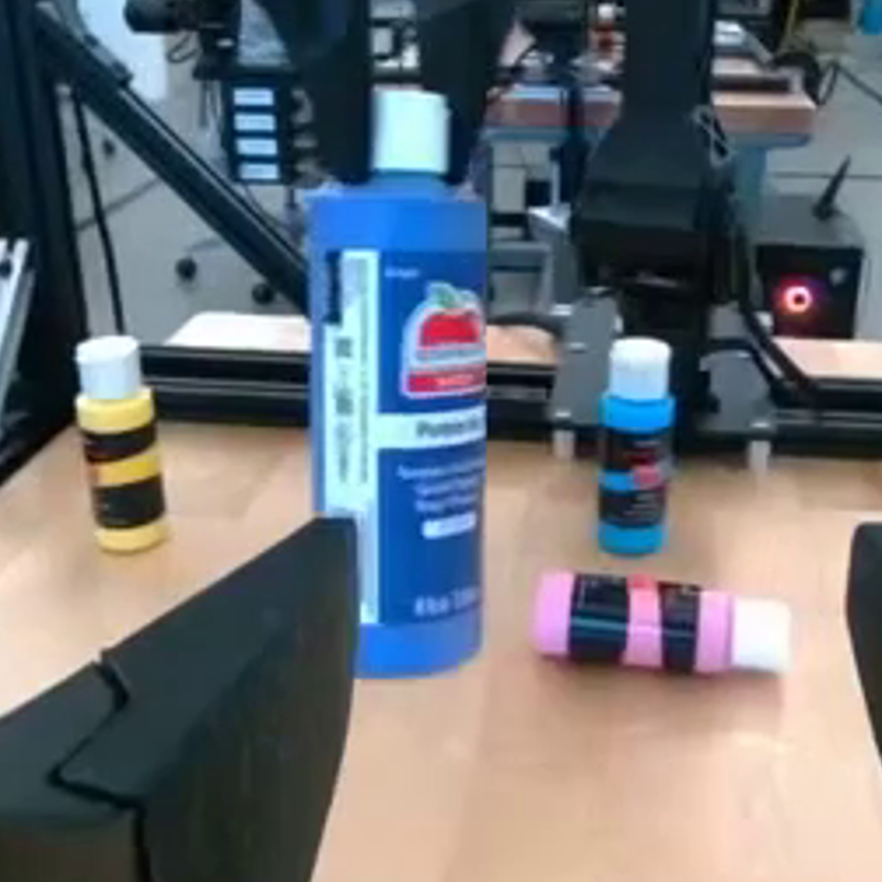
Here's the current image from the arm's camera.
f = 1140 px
Suppose the blue paint bottle at pixel [400, 229] and the white cap at pixel [106, 351] were shifted, keeping their distances from the camera, so it looked straight through both. Which would be at the back, the blue paint bottle at pixel [400, 229] or the white cap at pixel [106, 351]?
(A) the blue paint bottle
(B) the white cap
Answer:
(B) the white cap
Dragging both straight at the camera, does the white cap at pixel [106, 351] reach it after the blue paint bottle at pixel [400, 229]?
(A) no
(B) yes
Answer:
(B) yes
Printing this photo line by line beginning at the top, would the pink bottle at pixel [642, 624] start printing later than the white cap at pixel [106, 351]?
(A) yes
(B) no
Answer:
(A) yes
Sweeping your gaze down the frame from its upper edge, which would you notice first, the pink bottle at pixel [642, 624] or the white cap at pixel [106, 351]?
(A) the pink bottle
(B) the white cap
Answer:
(B) the white cap
If x increases rightward in the image, is the image x of the white cap at pixel [106, 351] minus the image x of the blue paint bottle at pixel [400, 229] positive or negative?
(A) positive
(B) negative
Answer:
(B) negative
If the arm slides the blue paint bottle at pixel [400, 229] to the left in the image, does that move it away from or toward the pink bottle at pixel [642, 624]?
(A) toward
(B) away from
Answer:
(B) away from
